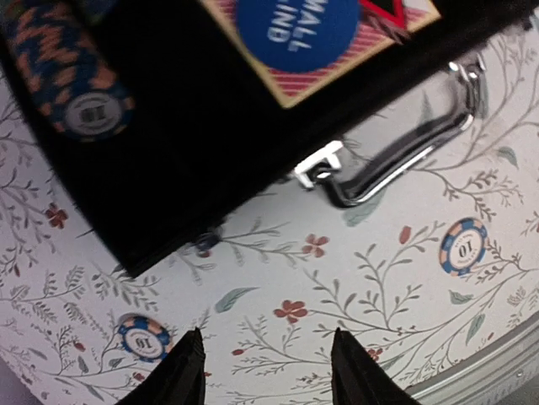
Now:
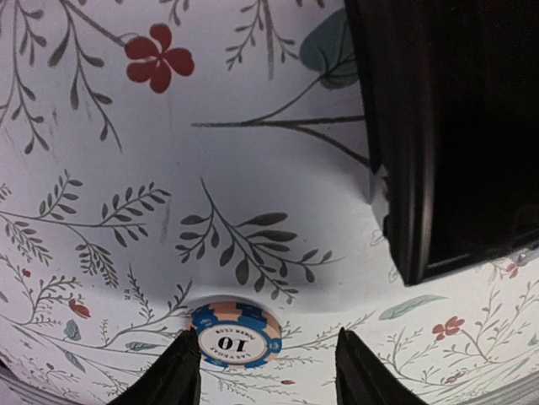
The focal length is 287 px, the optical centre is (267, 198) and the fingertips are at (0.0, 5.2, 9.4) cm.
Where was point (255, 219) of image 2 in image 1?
[114, 268]
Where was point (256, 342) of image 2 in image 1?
[152, 338]
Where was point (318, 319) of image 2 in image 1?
[178, 318]
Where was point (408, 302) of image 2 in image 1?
[227, 296]
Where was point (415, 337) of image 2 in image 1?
[265, 323]
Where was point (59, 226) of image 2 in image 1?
[53, 298]
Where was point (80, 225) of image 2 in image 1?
[61, 294]
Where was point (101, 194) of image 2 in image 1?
[62, 276]
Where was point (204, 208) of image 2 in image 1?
[96, 270]
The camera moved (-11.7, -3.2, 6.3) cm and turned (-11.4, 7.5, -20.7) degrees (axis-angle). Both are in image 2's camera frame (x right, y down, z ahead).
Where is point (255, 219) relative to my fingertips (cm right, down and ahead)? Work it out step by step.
In image 1: (114, 268)
Lens distortion: too large to triangulate
Depth by eye ~ 8.6 cm
Right of the camera = (x - centre x) * depth / focal length = (255 - 267) * 8.6 / 287 = -0.4 cm
Down from the camera = (y - centre y) * depth / focal length = (219 - 198) * 8.6 / 287 = 0.6 cm
From the fingertips = (right, down, depth) - fingertips = (-0.4, 0.6, 8.6) - (0.0, 5.2, 9.4) = (-0.4, -4.6, -0.8) cm
If I closed now, would that point be between the fingertips? no
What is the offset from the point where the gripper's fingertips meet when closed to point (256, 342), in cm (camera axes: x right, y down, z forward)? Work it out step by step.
In image 1: (152, 338)
Lens distortion: too large to triangulate
Depth by eye ~ 10.4 cm
Right of the camera ~ -0.4 cm
Down from the camera ~ 5.7 cm
From the fingertips = (right, down, depth) - fingertips = (-0.4, 5.7, 10.4) - (0.0, 5.2, 9.4) = (-0.4, 0.5, 1.0) cm
If I closed now, would that point be between the fingertips? maybe
